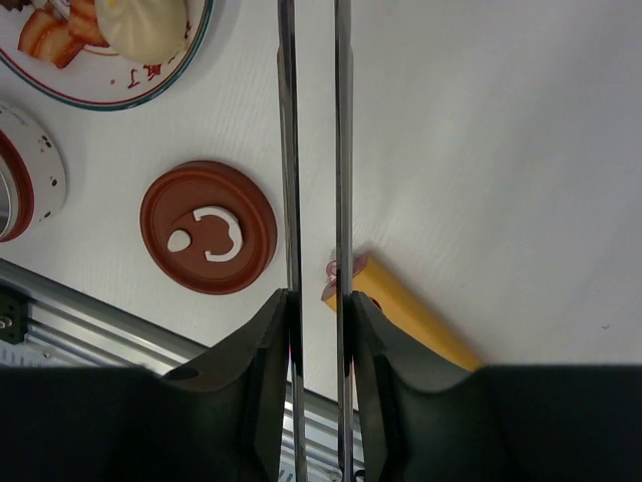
Operator: Report fingertip-to-plate at (101, 80) range. Report lengths in cm. Just the number.
Robot: 25.8
Operator: How far left or right should I steer the arm to line up with the food at (143, 30) (cm)?
Robot: left 10.9
Operator: From the fingertips, how far forward (along the gripper axis) is the food at (143, 30) (cm)? Just the number.
Robot: 17.5
